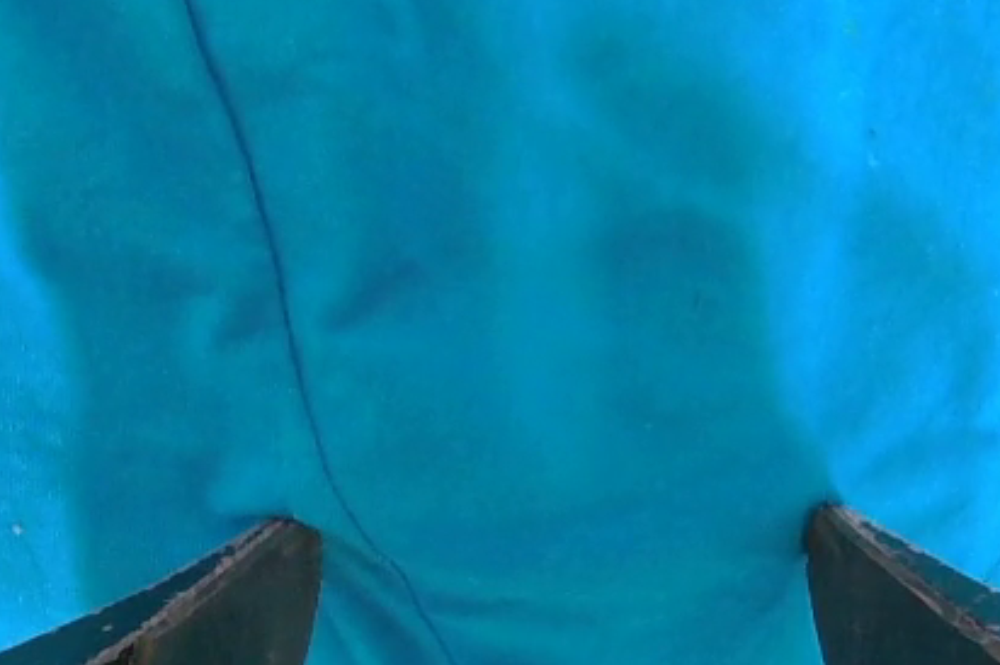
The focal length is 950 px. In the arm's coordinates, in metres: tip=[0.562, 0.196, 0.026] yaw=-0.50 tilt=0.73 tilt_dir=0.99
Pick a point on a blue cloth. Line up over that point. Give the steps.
Blue cloth: at (581, 268)
Spot straight below the gripper: (550, 519)
Gap right in the picture ≈ 0.005 m
Gap up in the picture ≈ 0.039 m
Picture right, in the arm's axes = (cos(yaw), sin(yaw)) = (cos(-0.50), sin(-0.50)) = (0.878, -0.479)
Picture up, in the arm's axes = (-sin(yaw), cos(yaw)) = (0.479, 0.878)
Move = gap right * picture right + gap up * picture up = 0.005 * (0.878, -0.479) + 0.039 * (0.479, 0.878) = (0.023, 0.032) m
New position = tip + move = (0.562, 0.196) + (0.023, 0.032) = (0.585, 0.228) m
Length of the move = sqrt(0.023^2 + 0.032^2) = 0.039 m
Lined up to begin with (within 0.02 m)? 0.039 >= 0.02, so no
